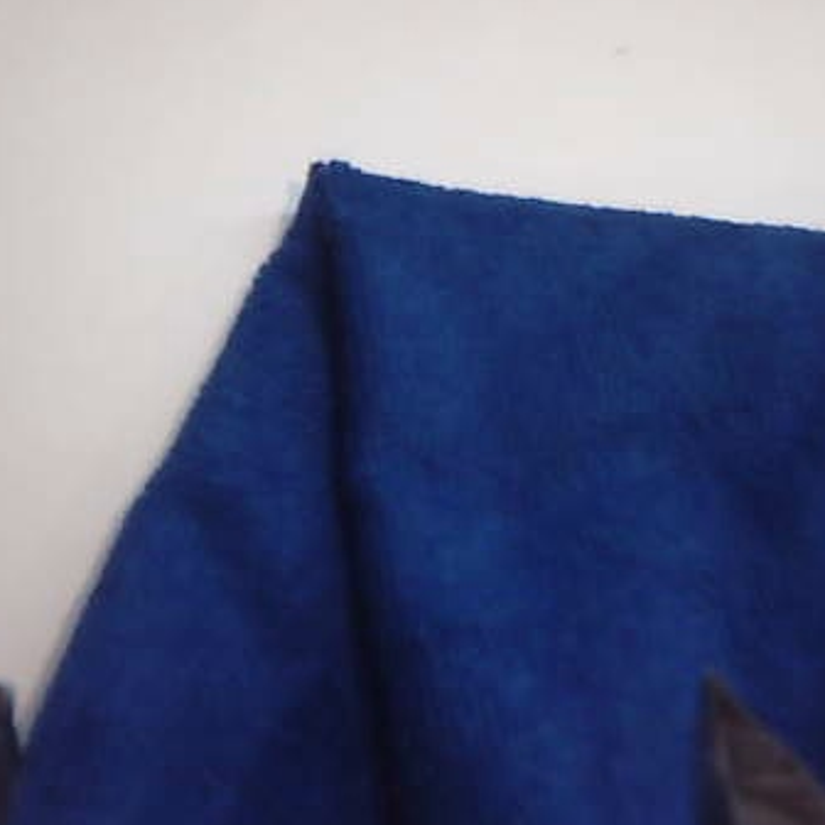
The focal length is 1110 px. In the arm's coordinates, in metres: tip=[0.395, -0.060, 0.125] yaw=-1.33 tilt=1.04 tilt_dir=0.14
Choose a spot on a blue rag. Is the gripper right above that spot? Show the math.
Blue rag: at (519, 470)
Going straight down, the gripper lands at: (294, 807)
Gap right in the picture ~ 0.032 m
Gap up in the picture ~ 0.052 m
Picture right, in the arm's axes = (cos(yaw), sin(yaw)) = (cos(-1.33), sin(-1.33)) = (0.238, -0.971)
Picture up, in the arm's axes = (-sin(yaw), cos(yaw)) = (0.971, 0.238)
Move = gap right * picture right + gap up * picture up = 0.032 * (0.238, -0.971) + 0.052 * (0.971, 0.238) = (0.058, -0.019) m
Target = tip + move = (0.395, -0.060) + (0.058, -0.019) = (0.453, -0.079) m
Distance to move = sqrt(0.058**2 + (-0.019)**2) = 0.061 m
Lined up (within 0.02 m)? 0.061 >= 0.02, so no
